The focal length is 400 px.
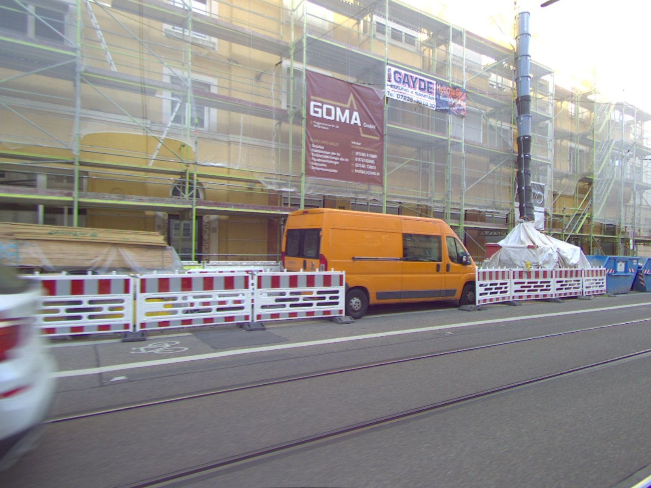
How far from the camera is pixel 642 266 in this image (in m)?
18.7

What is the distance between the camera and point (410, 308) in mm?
10762

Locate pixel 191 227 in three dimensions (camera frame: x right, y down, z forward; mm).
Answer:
(-3333, -403, 9845)

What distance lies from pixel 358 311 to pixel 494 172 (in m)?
13.4

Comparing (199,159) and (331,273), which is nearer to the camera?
(331,273)

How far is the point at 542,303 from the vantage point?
12.3 m

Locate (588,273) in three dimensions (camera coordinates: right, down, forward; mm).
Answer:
(9832, 1056, 15408)

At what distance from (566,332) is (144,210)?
410 inches

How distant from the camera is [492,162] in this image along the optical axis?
760 inches

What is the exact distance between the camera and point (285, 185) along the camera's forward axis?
1227 cm

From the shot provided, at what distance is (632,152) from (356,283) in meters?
22.6

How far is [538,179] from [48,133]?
72.5ft

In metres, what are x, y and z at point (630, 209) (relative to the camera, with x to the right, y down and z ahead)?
(17.13, -1.87, 23.28)

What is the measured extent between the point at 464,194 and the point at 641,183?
1342cm

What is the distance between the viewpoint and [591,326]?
831 centimetres

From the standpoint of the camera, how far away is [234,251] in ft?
40.5

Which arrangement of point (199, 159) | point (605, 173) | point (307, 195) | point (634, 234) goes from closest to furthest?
1. point (199, 159)
2. point (307, 195)
3. point (605, 173)
4. point (634, 234)

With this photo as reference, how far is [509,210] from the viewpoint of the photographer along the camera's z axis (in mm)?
16930

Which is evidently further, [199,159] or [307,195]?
[307,195]

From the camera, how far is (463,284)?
11368 mm

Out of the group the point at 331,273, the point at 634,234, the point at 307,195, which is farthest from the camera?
the point at 634,234

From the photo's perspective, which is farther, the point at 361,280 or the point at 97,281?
the point at 361,280

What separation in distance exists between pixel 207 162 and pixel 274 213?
8.39ft
